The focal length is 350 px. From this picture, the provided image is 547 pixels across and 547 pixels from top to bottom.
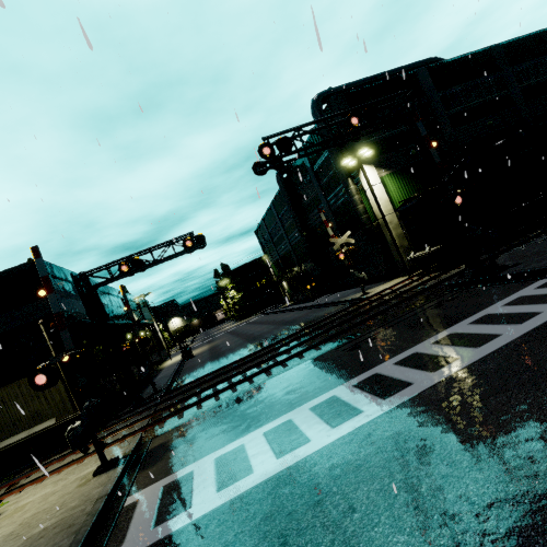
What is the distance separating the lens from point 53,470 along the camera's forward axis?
13029 mm

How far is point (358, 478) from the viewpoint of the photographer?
551cm

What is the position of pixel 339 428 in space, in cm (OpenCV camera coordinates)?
(146, 343, 752)

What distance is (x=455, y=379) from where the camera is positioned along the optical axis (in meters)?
7.51

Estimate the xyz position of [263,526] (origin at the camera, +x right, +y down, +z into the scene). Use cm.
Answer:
(-17, 403, 531)

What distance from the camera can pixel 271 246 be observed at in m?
60.7

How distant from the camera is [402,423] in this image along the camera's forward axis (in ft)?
21.7

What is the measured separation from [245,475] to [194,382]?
14.3 m

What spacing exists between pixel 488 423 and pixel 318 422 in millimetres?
3818

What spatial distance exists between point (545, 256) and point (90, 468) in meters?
18.9

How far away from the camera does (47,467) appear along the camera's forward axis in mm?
14805

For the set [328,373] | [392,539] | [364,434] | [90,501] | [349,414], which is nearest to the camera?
[392,539]

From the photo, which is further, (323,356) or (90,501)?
(323,356)

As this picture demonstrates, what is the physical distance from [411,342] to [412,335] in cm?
87

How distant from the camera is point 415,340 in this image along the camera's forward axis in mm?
11374

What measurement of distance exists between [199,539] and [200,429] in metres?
6.31

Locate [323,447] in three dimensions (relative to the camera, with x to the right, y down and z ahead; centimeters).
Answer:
(102, 360, 697)

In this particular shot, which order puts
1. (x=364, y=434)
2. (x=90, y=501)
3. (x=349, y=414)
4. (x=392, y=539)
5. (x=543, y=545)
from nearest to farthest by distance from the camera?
(x=543, y=545), (x=392, y=539), (x=364, y=434), (x=349, y=414), (x=90, y=501)

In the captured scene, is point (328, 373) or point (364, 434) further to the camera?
point (328, 373)

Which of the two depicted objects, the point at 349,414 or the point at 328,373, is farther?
the point at 328,373

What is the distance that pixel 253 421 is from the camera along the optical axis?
10292 millimetres

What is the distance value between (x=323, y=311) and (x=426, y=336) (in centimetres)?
1942

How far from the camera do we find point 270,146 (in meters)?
14.1
